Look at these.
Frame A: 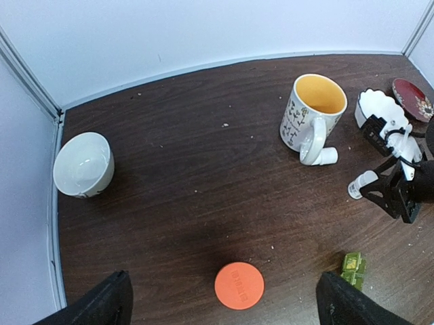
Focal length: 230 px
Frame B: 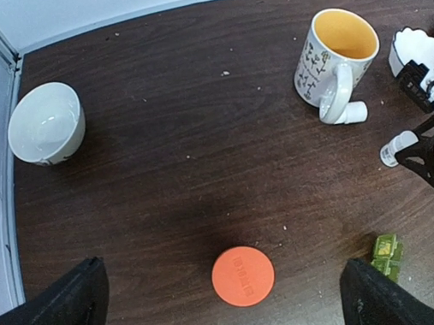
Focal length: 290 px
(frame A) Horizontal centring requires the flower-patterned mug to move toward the left.
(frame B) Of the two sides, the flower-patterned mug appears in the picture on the right.
